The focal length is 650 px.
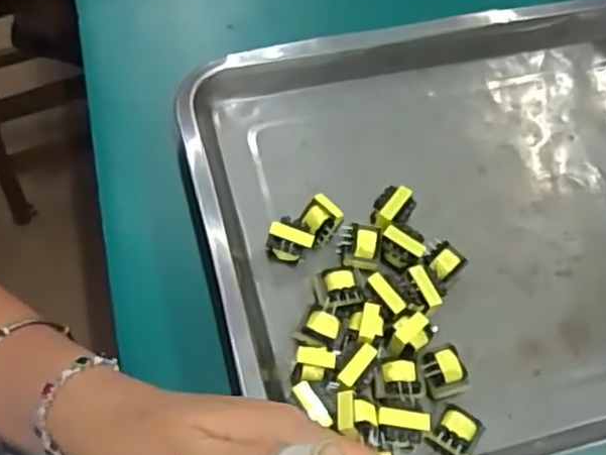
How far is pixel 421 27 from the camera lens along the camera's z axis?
1.427 feet

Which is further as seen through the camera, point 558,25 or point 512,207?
point 558,25

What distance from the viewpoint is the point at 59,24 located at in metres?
1.186

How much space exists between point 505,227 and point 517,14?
15.5 centimetres

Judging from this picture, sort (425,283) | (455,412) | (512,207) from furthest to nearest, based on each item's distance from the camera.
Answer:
(512,207), (425,283), (455,412)

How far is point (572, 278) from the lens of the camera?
38.2 cm

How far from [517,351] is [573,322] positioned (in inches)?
1.55

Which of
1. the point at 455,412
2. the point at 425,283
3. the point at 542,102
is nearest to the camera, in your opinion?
the point at 455,412

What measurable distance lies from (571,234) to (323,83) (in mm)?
180

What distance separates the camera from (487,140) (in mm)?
425

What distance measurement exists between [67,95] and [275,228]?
900 mm

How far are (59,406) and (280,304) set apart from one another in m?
0.130

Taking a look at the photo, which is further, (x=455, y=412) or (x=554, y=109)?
(x=554, y=109)

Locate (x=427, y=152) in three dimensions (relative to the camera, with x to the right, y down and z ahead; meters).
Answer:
(0.078, -0.047, 0.412)

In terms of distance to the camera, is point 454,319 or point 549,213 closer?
point 454,319

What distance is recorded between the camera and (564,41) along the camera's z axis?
0.465 metres

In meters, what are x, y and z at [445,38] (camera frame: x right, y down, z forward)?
(0.095, -0.126, 0.443)

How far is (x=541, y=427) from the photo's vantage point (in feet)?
1.092

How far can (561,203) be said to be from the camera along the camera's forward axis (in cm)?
40.7

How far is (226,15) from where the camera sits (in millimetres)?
468

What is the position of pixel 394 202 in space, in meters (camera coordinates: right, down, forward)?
(0.052, -0.014, 0.375)

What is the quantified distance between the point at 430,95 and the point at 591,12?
13.8cm

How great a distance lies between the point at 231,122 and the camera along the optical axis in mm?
412
